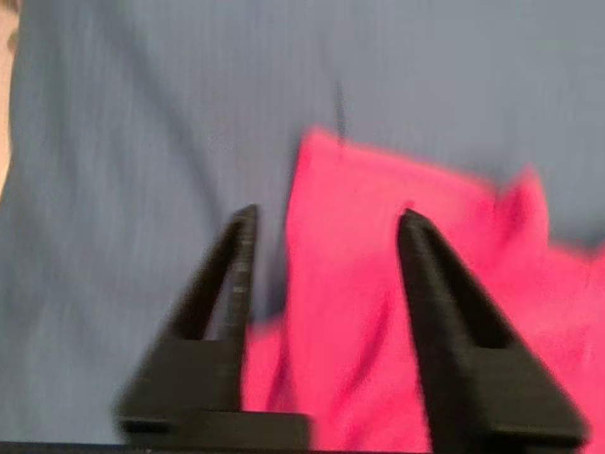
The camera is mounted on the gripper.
> Estimate the distance from the camera to the point at column 486, row 172. Answer in inches. Leave out the unit.
10.7
> Could you check which is nearer to the camera, the point at column 561, row 108 or the point at column 357, row 306?
point at column 357, row 306
> How far is the point at column 446, row 64 located from the point at column 344, row 256 (inches)? Leave out the unit.
5.9
